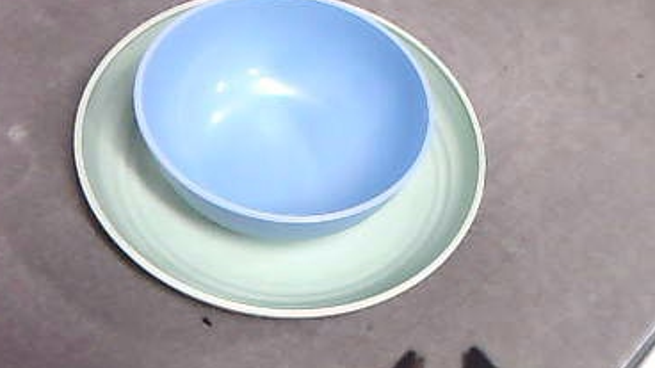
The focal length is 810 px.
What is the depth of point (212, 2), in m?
0.401
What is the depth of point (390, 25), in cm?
49.2
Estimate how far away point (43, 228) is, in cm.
37.3
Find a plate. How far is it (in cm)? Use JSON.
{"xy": [431, 219], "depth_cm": 41.7}
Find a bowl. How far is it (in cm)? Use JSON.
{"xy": [282, 109], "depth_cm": 44.2}
